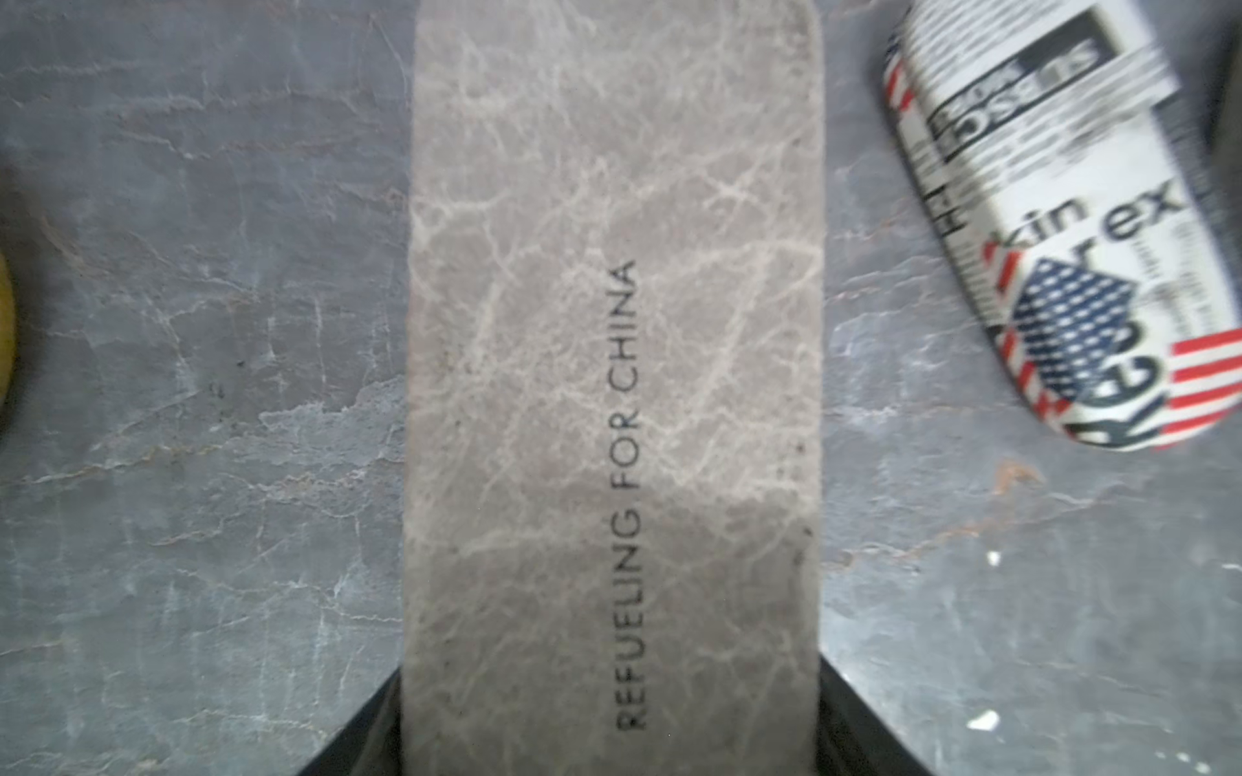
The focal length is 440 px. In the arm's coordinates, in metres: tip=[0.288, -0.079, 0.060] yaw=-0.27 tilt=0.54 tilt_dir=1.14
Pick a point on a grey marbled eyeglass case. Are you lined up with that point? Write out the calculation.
Grey marbled eyeglass case: pixel (612, 337)
Spot straight below the gripper: (617, 638)
Gap right in the picture ≈ -0.003 m
Gap up in the picture ≈ 0.056 m
Picture right, in the arm's axes = (cos(yaw), sin(yaw)) = (cos(-0.27), sin(-0.27)) = (0.964, -0.267)
Picture up, in the arm's axes = (-sin(yaw), cos(yaw)) = (0.267, 0.964)
Move = gap right × picture right + gap up × picture up = -0.003 × (0.964, -0.267) + 0.056 × (0.267, 0.964) = (0.012, 0.055) m
New position = tip + move = (0.288, -0.079) + (0.012, 0.055) = (0.300, -0.024) m
Length of the move = √(0.012² + 0.055²) = 0.056 m
Lined up (within 0.02 m)? 0.056 ≥ 0.02, so no
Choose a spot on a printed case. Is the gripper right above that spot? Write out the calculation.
Printed case: pixel (1070, 240)
Spot straight below the gripper: (617, 638)
Gap right in the picture ≈ 0.147 m
Gap up in the picture ≈ 0.097 m
Picture right, in the arm's axes = (cos(yaw), sin(yaw)) = (cos(-0.27), sin(-0.27)) = (0.964, -0.267)
Picture up, in the arm's axes = (-sin(yaw), cos(yaw)) = (0.267, 0.964)
Move = gap right × picture right + gap up × picture up = 0.147 × (0.964, -0.267) + 0.097 × (0.267, 0.964) = (0.168, 0.054) m
New position = tip + move = (0.288, -0.079) + (0.168, 0.054) = (0.456, -0.025) m
Length of the move = √(0.168² + 0.054²) = 0.176 m
Lined up (within 0.02 m)? 0.176 ≥ 0.02, so no
